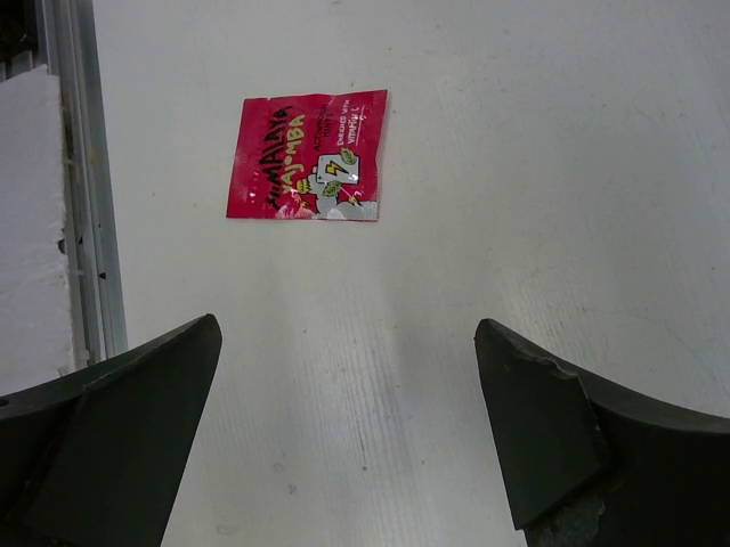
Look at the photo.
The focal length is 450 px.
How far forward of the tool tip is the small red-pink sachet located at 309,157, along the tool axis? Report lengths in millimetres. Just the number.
168
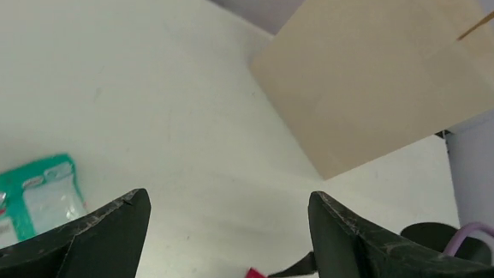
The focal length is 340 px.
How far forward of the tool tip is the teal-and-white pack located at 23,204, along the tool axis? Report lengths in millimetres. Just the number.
114
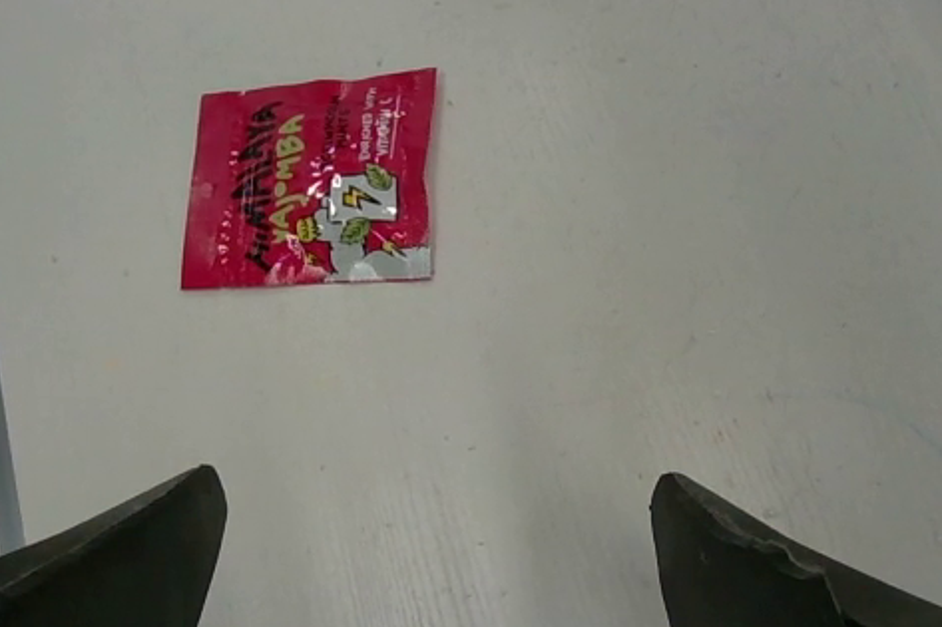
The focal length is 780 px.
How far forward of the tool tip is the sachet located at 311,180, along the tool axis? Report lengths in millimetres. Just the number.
188
